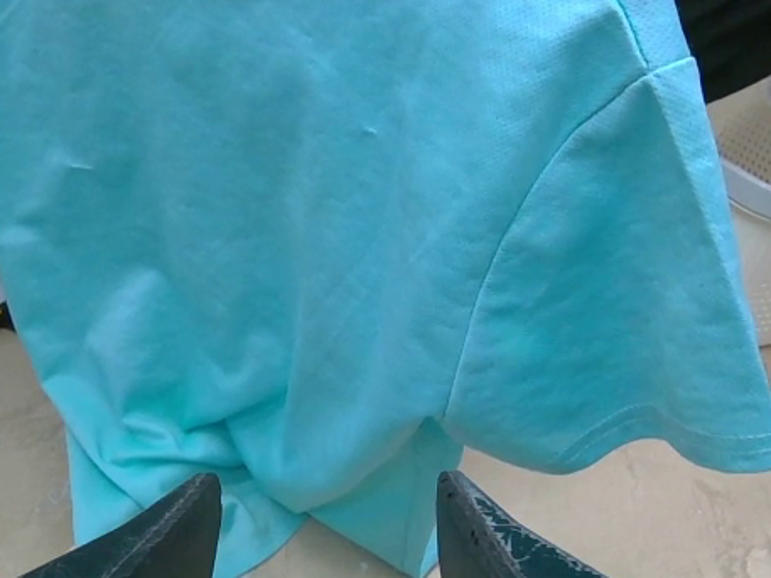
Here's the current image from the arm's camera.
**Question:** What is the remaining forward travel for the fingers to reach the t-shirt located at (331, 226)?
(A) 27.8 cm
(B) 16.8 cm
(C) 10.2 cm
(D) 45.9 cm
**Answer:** (B) 16.8 cm

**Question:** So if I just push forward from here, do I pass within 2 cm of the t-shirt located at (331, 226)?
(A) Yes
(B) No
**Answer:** (B) No

